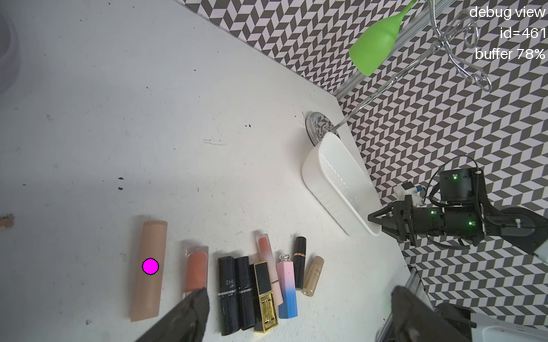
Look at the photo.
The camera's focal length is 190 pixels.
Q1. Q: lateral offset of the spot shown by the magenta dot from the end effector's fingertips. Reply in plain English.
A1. 5.4 in left, more or less.

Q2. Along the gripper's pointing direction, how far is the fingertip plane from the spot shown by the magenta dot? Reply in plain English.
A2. 2.8 in in the pointing direction.

